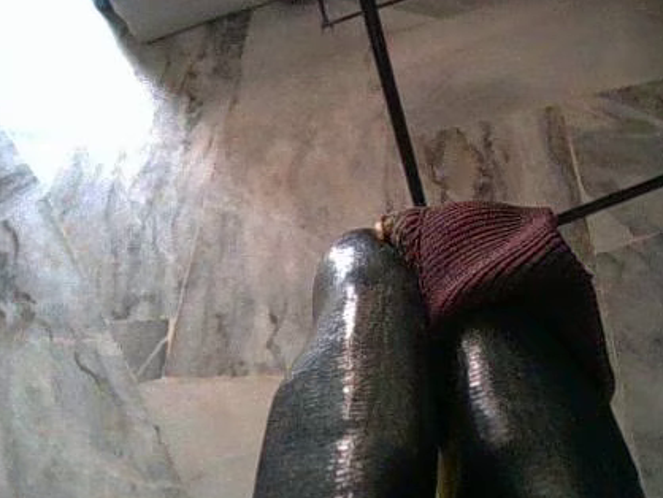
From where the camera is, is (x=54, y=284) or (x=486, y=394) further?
(x=54, y=284)

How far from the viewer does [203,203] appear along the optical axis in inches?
39.68

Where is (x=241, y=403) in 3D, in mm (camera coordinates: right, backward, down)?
(-109, -813, 191)

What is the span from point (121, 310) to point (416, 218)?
0.899 m

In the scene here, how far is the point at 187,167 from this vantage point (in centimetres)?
105.9

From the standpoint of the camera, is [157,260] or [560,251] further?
[157,260]

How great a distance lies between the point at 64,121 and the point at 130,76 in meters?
0.145

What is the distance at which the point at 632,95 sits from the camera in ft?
3.206

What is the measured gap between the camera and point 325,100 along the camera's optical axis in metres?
1.095

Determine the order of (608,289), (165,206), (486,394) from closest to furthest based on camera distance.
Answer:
1. (486,394)
2. (608,289)
3. (165,206)

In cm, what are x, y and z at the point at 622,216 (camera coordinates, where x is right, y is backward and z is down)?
(40.1, -86.2, -4.4)

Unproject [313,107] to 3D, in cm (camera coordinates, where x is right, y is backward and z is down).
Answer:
(-3.0, -109.2, -24.1)

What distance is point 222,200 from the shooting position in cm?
100.6

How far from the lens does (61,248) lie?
1.003 metres

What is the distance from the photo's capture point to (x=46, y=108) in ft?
3.944

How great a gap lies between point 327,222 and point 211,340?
0.233 m

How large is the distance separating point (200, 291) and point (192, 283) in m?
0.019

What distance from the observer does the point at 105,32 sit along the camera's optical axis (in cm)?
130.9

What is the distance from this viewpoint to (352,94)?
3.588 feet

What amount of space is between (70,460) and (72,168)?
0.501 metres

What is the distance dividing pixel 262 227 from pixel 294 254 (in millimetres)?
72

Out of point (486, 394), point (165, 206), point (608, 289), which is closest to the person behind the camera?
point (486, 394)

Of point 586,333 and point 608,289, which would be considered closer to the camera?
point 586,333
